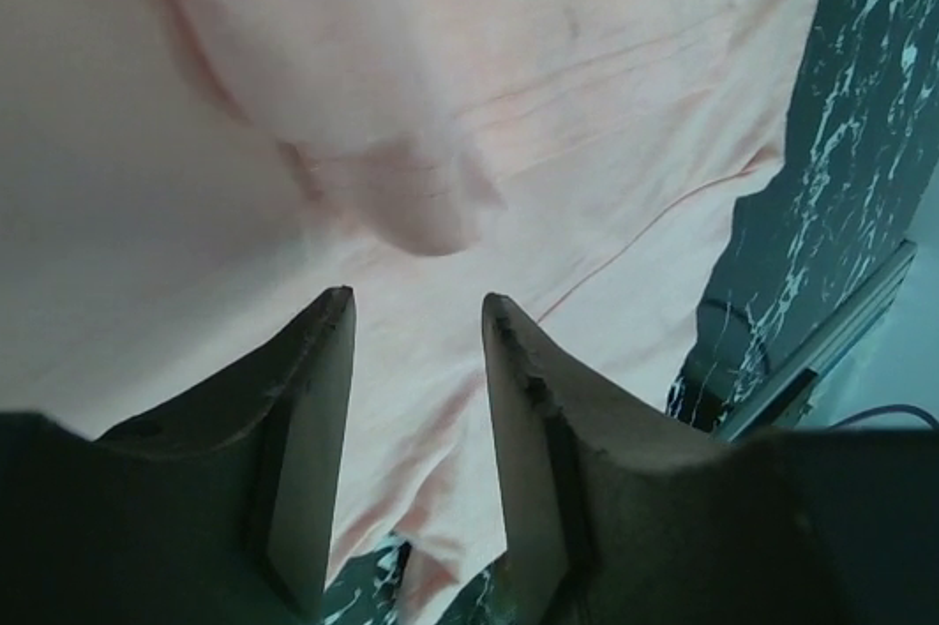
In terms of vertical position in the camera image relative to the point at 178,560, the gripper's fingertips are further up.
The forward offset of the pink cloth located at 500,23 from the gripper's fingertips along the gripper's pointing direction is 2.3in.
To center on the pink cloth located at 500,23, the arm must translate right.
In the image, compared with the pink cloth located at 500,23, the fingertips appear lower.
